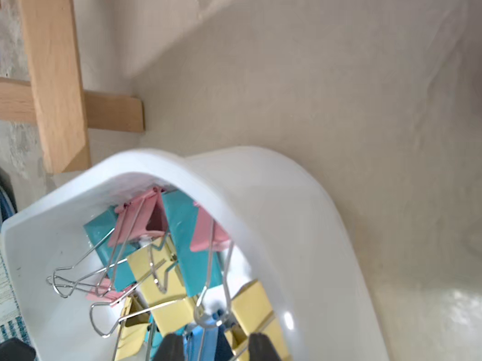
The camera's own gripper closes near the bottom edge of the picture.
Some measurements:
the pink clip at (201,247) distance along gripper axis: 2 inches
